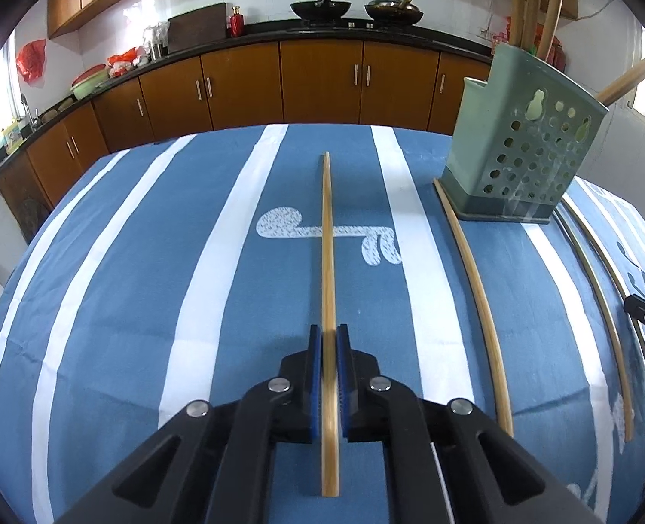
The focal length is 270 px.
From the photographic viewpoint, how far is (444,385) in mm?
109

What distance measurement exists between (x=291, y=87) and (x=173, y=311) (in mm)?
1238

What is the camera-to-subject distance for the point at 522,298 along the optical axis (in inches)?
5.50

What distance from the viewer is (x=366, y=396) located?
70 millimetres

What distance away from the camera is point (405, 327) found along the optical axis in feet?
0.430

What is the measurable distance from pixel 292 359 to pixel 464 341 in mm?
93

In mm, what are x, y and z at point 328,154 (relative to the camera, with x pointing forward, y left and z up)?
(244, -6, 106)

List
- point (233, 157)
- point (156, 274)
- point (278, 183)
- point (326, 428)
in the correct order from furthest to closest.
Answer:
point (233, 157) > point (278, 183) > point (156, 274) > point (326, 428)

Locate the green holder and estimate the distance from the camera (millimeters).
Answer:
(522, 160), 143 millimeters

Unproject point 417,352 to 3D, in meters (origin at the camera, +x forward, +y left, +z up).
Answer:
(0.122, -0.048, -0.045)

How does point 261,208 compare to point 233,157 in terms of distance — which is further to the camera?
point 233,157

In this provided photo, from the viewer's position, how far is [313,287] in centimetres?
14.8

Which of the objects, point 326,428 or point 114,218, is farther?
point 114,218

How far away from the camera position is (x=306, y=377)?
0.258ft

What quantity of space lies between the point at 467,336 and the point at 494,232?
104 millimetres

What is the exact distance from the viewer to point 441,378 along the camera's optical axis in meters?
0.112

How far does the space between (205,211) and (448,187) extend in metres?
0.203

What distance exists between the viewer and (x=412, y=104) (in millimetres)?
1097
